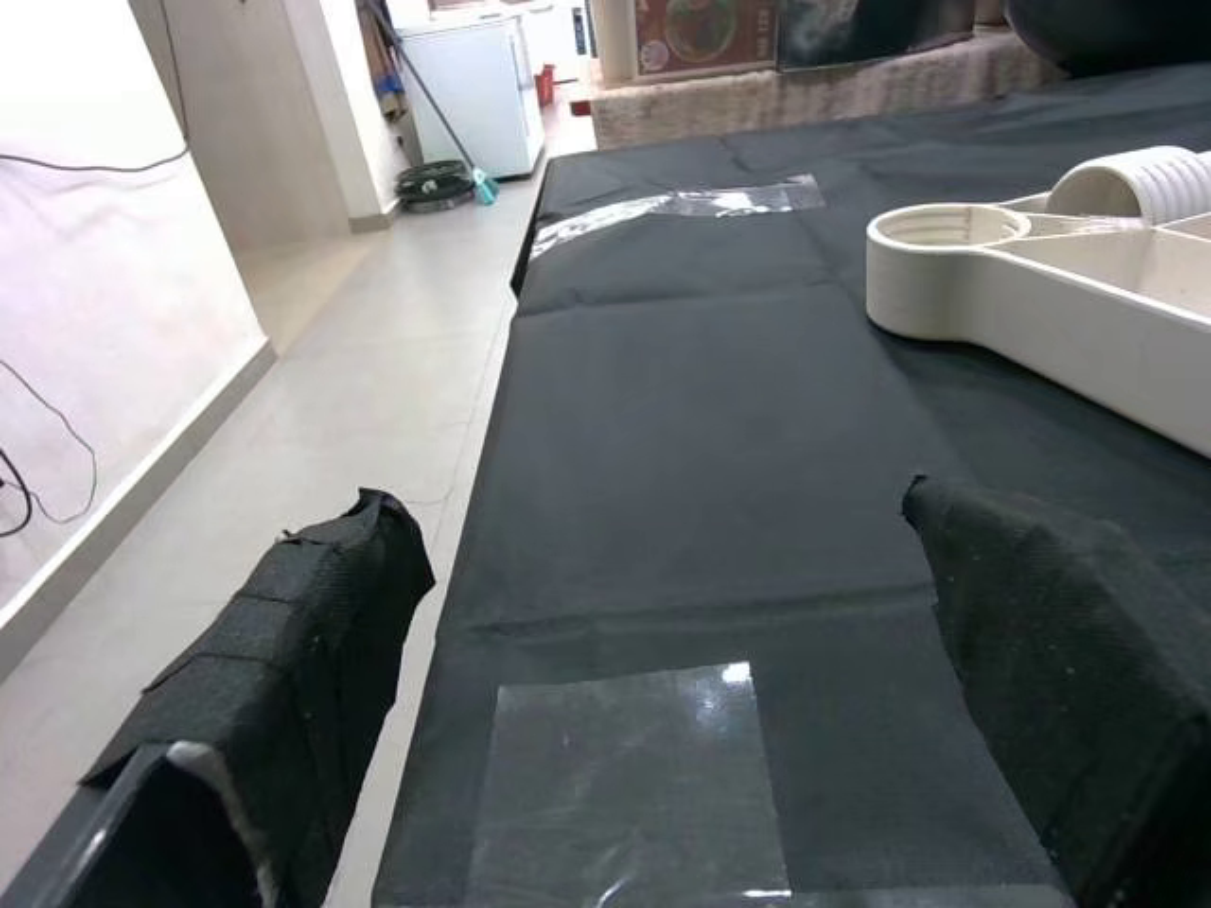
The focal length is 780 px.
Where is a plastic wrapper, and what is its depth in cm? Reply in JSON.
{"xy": [797, 193], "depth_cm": 49.5}
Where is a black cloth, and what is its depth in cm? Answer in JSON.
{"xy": [708, 443], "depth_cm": 25.9}
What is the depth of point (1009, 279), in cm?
27.5
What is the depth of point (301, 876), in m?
0.071
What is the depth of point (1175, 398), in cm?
22.8
